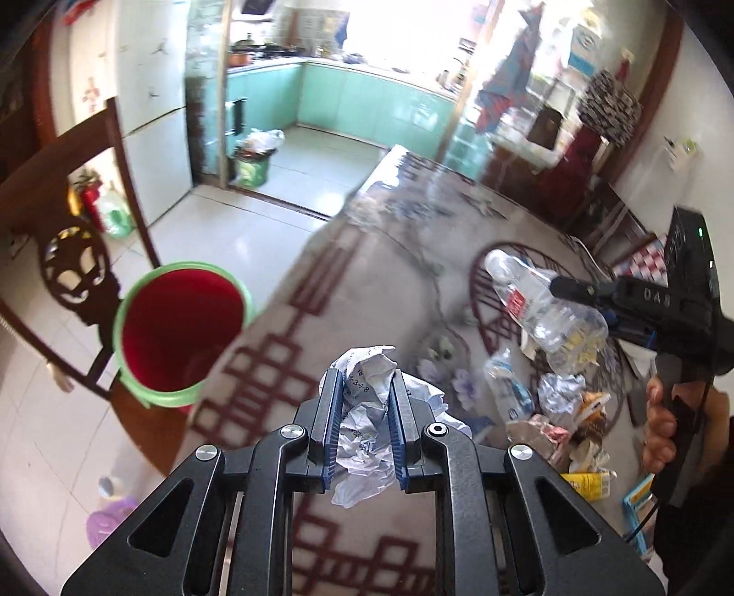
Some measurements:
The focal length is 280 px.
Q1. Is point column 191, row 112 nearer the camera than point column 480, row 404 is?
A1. no

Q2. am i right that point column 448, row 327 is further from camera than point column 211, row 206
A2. no

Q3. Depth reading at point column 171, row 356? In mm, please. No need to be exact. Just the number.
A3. 460

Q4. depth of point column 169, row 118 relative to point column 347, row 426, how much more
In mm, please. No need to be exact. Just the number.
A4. 906

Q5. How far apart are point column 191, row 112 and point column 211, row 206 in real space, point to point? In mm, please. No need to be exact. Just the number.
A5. 682

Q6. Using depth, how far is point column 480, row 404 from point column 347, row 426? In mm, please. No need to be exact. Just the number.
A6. 252

